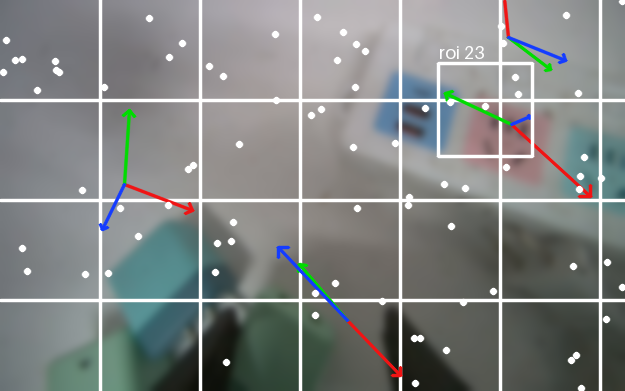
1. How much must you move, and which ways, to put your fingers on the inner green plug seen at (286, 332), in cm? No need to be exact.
1 centimetre to the left / 0 centimetres down / 0 centimetres back
